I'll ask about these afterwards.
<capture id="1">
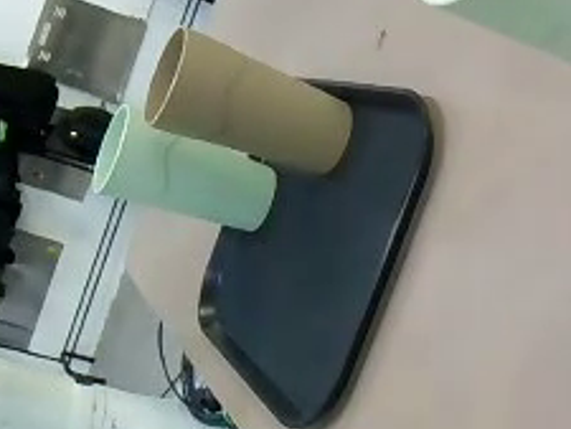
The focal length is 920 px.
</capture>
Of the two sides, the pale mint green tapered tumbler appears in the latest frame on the left.
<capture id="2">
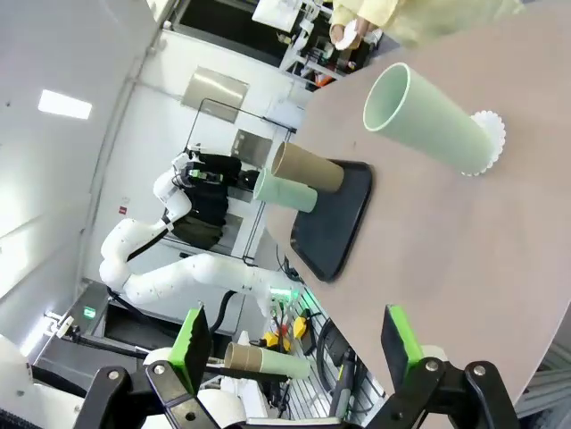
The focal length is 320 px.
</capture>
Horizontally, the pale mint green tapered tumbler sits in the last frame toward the right.
